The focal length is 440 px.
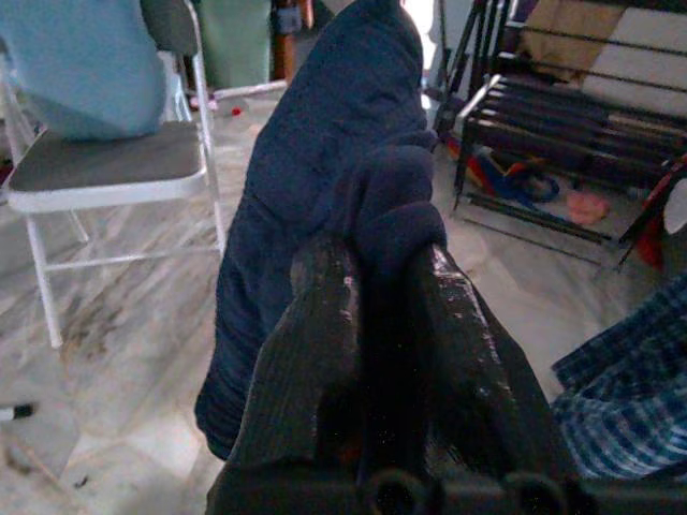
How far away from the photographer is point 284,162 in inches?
4.60

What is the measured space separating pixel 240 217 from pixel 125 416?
0.920m

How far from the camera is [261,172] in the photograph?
0.120 meters

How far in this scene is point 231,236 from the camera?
12.9cm

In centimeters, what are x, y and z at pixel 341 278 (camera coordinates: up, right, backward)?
(-0.4, 0.0, -7.1)

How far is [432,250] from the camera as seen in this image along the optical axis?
8.2 centimetres

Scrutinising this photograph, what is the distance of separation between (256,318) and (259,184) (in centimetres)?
3.8

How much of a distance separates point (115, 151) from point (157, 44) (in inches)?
10.59

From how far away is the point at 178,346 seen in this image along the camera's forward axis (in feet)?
3.327

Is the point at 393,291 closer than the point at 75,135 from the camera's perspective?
Yes

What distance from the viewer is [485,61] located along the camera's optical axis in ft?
3.616

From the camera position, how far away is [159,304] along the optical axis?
110.8 centimetres

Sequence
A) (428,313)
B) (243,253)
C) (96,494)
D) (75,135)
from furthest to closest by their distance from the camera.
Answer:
(75,135) > (96,494) > (243,253) > (428,313)

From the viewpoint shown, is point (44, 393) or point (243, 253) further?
point (44, 393)

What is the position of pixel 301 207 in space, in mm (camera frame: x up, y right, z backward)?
(12, -11, -113)

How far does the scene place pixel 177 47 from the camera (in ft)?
3.215

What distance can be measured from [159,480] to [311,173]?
2.861 feet

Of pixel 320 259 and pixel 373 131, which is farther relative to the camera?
pixel 373 131

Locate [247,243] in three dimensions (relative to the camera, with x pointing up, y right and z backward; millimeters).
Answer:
(3, -27, -122)

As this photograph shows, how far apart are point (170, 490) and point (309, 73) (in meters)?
0.870

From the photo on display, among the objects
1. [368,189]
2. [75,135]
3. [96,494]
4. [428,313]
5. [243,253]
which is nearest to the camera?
[428,313]

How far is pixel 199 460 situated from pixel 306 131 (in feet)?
2.839

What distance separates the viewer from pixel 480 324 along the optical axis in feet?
0.208
